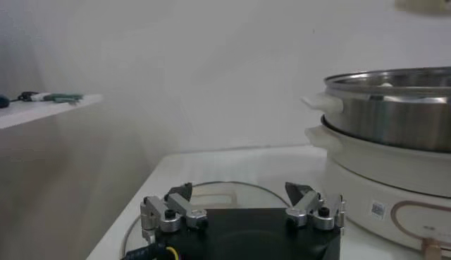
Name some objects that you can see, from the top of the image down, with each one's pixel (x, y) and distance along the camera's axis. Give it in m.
1. stainless steel steamer pot: [405, 108]; 0.263 m
2. white wall shelf: [18, 112]; 0.386 m
3. white electric cooker: [401, 196]; 0.290 m

